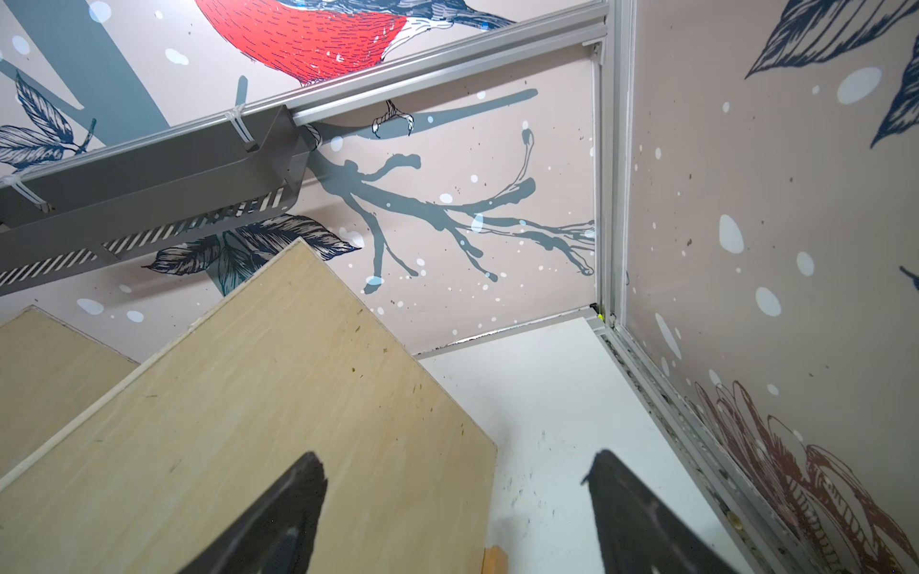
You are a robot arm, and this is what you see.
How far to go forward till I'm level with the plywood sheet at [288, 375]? roughly 107 millimetres
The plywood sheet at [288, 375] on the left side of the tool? yep
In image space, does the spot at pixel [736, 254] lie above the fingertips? yep
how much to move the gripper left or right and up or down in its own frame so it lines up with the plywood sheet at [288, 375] 116 millimetres left, 62 millimetres down
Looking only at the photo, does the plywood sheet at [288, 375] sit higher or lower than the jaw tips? higher
